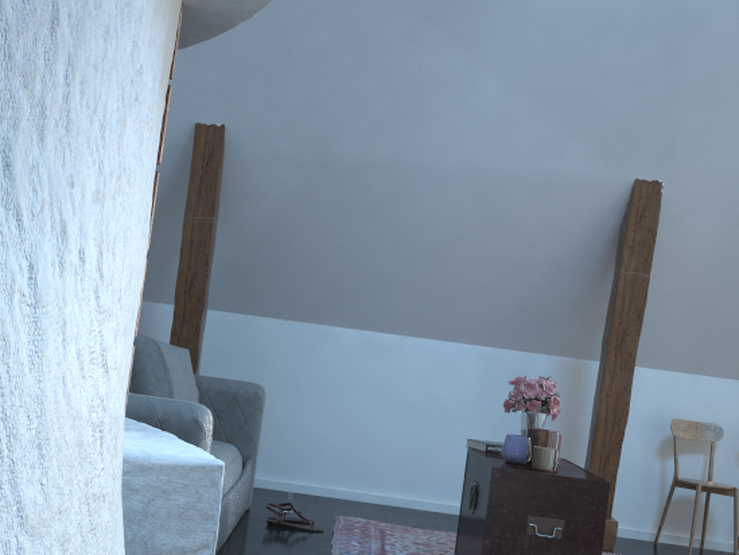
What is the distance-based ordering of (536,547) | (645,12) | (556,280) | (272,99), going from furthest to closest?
(556,280)
(272,99)
(645,12)
(536,547)

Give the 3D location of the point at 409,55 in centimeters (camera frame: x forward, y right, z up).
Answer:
(570, 19, 105)

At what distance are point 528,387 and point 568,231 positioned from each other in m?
1.55

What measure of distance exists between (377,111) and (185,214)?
3.64 ft

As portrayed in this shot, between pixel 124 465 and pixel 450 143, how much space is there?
4.47 meters

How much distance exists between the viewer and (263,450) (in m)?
6.69

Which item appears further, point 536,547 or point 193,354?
point 193,354

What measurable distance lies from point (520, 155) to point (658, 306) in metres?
1.22

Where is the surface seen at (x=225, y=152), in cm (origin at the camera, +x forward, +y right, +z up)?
(610, -74, 64)

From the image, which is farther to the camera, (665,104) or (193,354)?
(193,354)

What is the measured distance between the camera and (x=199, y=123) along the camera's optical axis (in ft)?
19.7

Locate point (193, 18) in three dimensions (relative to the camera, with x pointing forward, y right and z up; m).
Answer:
(2.06, -0.31, 0.45)

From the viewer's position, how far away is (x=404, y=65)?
5728 millimetres

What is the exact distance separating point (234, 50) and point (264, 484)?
2.43m

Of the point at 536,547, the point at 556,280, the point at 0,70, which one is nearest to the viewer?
the point at 0,70

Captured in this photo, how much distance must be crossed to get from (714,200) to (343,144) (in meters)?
1.88

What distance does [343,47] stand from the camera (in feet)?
18.7

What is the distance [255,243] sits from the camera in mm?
6429

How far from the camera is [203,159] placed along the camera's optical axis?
19.7ft

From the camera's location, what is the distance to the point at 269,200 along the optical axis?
20.5 feet

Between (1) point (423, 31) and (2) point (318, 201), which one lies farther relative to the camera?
(2) point (318, 201)

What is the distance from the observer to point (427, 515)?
648 centimetres

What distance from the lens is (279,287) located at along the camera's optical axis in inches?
260
